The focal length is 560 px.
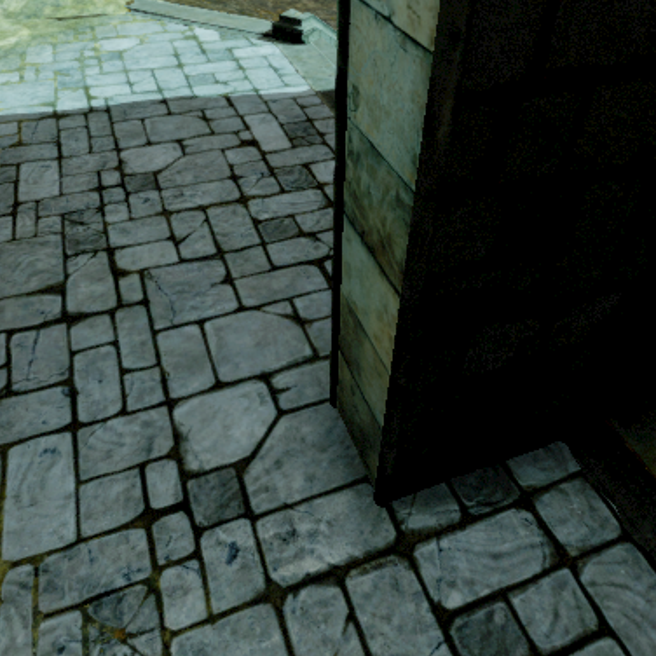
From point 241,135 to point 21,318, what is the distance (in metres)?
3.95

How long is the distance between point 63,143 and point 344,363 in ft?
18.8

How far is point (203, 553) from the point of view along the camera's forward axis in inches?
146

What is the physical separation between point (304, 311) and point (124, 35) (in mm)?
8207

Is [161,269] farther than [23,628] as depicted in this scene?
Yes

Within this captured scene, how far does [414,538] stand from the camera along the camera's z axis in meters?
3.79

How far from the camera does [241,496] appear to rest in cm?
400

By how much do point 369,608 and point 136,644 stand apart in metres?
1.37

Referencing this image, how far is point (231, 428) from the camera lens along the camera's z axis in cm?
438

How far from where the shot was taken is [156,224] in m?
6.22

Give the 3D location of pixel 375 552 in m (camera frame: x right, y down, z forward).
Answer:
(0.32, 1.46, 3.72)

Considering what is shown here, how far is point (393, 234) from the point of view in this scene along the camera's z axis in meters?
2.57

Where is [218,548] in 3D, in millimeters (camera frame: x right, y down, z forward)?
(-708, 1437, 3741)

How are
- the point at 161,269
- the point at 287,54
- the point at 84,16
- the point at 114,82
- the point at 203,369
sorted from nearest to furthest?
1. the point at 203,369
2. the point at 161,269
3. the point at 114,82
4. the point at 287,54
5. the point at 84,16

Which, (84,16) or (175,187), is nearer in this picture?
(175,187)

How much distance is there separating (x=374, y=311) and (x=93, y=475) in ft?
8.08

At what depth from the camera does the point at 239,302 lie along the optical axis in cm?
536

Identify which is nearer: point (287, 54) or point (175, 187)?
point (175, 187)

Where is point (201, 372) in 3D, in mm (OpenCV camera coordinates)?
(-1061, 366, 4764)

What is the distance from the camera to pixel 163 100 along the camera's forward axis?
8.46 m

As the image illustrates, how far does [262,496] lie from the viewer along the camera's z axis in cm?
399

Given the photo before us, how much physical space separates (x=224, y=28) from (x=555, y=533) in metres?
10.6

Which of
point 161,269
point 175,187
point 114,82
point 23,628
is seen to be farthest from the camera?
point 114,82
